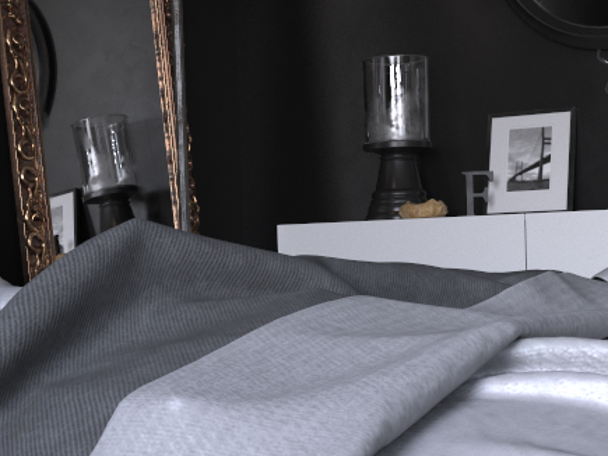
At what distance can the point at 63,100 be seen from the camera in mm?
4129

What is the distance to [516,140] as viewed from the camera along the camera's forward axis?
4.69m

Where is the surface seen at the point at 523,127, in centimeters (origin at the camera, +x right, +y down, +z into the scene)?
(82, -37, 469)

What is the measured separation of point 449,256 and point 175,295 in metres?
3.03

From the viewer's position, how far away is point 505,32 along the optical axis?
4.77m

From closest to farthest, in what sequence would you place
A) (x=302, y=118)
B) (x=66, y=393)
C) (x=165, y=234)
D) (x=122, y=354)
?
(x=66, y=393) < (x=122, y=354) < (x=165, y=234) < (x=302, y=118)

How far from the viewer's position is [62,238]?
403 cm

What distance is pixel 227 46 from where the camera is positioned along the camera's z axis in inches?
207

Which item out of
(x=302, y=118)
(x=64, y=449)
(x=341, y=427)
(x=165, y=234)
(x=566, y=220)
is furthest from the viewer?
(x=302, y=118)

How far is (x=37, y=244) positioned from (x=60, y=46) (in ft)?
2.29

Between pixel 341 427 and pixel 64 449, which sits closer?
pixel 341 427

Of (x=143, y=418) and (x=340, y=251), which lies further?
(x=340, y=251)

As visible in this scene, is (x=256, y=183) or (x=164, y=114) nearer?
(x=164, y=114)

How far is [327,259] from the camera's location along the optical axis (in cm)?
138

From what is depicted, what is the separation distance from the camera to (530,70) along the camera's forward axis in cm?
472

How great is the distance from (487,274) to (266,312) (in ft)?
3.13

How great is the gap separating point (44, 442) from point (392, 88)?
3818mm

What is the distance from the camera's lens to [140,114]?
4.51 metres

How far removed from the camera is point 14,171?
3.88 meters

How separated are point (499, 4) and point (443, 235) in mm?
1092

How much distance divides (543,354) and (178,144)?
2.76m

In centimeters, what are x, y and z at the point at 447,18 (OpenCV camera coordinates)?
(56, -81, 487)

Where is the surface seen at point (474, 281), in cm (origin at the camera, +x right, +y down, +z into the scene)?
(21, 7, 151)
